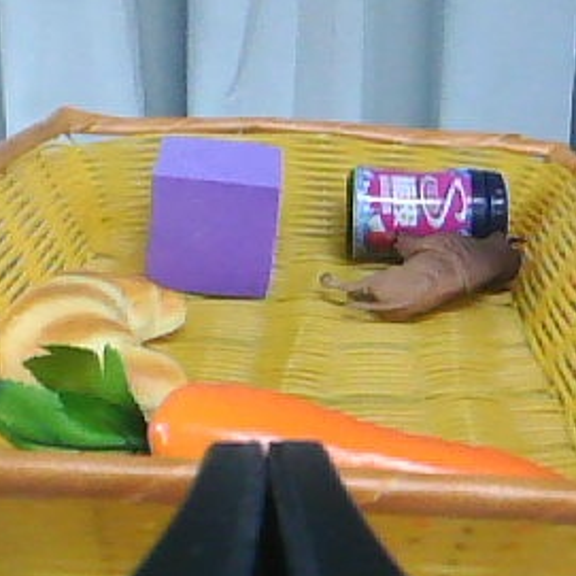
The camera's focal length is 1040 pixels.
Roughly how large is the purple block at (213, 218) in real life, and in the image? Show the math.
Actual span ≈ 7.9 cm
Endpoints: (207, 294), (221, 138)
Span in the image = sqrt((221 - 207)^2 + (294 - 138)^2) = 157 px
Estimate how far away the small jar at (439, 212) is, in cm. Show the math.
Actual span ≈ 7.8 cm
Endpoints: (349, 212), (506, 212)
Span in the image = 506 - 349 = 157 px
Depth = focal length * actual span / span in the image = 1040 * 7.8 / 157 = 51.7 cm
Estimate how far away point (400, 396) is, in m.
0.406
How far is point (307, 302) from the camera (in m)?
0.493
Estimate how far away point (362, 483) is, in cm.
21.7
